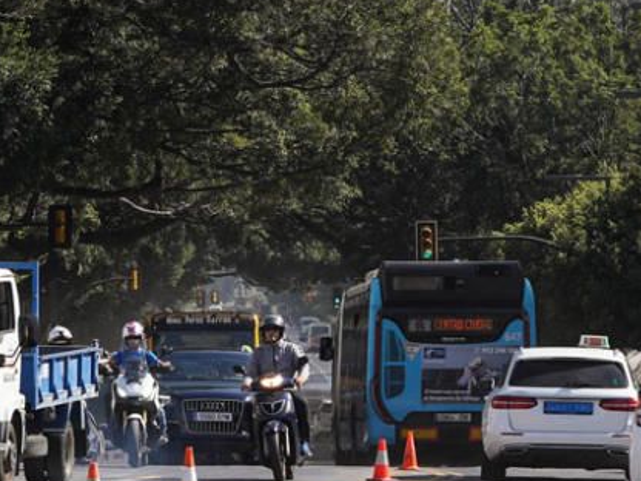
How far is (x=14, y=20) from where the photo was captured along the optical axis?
46646 millimetres

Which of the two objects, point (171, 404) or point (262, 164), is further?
point (262, 164)

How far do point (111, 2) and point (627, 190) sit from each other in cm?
3027

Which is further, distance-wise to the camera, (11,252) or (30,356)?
(11,252)

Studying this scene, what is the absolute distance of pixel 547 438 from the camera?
1185 inches

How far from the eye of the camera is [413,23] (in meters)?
51.5

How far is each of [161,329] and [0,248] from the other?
23646mm

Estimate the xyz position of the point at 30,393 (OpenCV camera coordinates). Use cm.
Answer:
(-312, 164, 2829)

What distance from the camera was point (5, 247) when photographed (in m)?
67.3

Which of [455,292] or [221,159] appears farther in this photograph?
[221,159]

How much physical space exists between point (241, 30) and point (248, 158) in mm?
6717

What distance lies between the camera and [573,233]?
7508 cm

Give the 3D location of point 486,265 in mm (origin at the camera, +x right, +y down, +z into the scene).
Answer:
(2586, 398, 40816)

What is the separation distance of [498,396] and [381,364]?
11.0m

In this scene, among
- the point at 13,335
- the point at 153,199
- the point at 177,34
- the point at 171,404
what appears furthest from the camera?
the point at 153,199

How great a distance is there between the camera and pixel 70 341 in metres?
33.9

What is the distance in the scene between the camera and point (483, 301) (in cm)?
4112

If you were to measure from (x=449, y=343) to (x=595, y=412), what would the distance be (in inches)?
435

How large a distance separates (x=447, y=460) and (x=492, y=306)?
4066 mm

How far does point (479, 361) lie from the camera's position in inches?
1605

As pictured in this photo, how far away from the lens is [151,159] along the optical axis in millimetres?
54319

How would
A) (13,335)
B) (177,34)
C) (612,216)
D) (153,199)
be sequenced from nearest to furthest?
(13,335) < (177,34) < (153,199) < (612,216)

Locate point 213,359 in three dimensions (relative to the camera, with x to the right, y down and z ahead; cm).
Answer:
(-170, 189, 4168)
